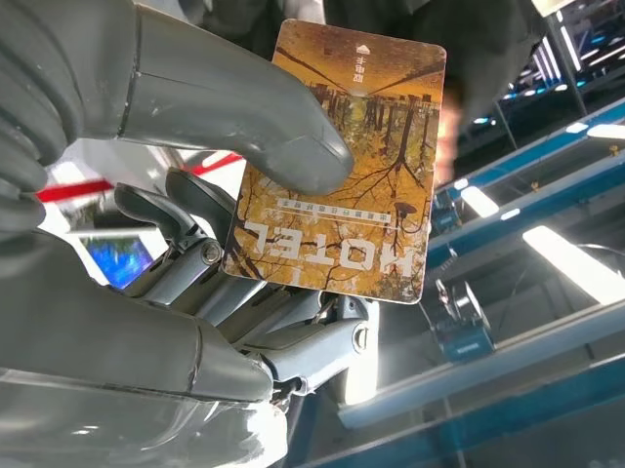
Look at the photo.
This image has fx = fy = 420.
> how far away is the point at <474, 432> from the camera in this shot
2.092 m
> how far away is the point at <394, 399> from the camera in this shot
2.481 m
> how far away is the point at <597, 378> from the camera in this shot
1.851 m
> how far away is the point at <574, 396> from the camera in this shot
1.902 m
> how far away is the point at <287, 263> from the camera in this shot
0.122 m
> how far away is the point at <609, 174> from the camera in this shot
3.258 m
